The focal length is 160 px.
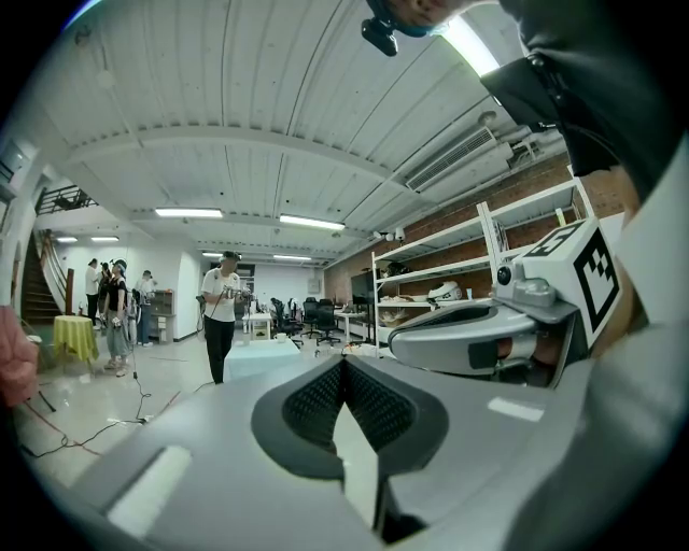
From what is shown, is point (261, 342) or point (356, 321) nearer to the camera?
point (261, 342)

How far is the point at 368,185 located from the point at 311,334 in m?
4.123

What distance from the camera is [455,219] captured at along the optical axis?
2221 millimetres

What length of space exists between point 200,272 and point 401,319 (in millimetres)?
6032

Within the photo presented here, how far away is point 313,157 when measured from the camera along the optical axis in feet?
5.356

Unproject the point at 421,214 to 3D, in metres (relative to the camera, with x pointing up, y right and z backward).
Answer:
(1.128, 1.416, -2.737)

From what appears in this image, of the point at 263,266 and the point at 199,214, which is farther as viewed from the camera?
the point at 263,266

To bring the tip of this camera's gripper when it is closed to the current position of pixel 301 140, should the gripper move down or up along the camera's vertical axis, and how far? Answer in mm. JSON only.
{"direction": "up", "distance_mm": 1610}

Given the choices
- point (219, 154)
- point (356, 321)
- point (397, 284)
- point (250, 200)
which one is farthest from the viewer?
point (356, 321)

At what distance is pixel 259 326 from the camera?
487.0cm

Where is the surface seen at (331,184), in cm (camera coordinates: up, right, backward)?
(146.7, -21.7, -240.9)

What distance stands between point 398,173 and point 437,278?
178.7 cm

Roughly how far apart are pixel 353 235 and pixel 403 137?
2.727 m

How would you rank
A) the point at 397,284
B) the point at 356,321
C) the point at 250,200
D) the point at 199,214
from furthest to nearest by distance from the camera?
the point at 356,321
the point at 397,284
the point at 250,200
the point at 199,214

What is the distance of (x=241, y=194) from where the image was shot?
239.5cm

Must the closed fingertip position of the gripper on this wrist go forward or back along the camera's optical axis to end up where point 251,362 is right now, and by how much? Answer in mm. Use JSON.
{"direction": "forward", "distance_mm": 997}

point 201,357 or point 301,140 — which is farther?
point 201,357

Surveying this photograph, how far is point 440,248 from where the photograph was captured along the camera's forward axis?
7.870 ft

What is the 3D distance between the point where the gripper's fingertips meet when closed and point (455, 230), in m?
2.181

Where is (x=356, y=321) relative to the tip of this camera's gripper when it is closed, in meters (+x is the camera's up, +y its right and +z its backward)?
(-1.313, 0.361, -4.652)

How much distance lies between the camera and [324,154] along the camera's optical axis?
162.5cm

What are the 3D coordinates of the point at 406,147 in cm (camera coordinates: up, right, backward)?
(162.0, 78.1, -167.6)

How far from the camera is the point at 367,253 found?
4505 millimetres

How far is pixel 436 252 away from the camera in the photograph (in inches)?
100.30

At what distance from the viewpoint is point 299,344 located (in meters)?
3.720

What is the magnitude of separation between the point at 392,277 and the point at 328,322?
2266 millimetres

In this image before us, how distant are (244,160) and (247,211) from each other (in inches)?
55.03
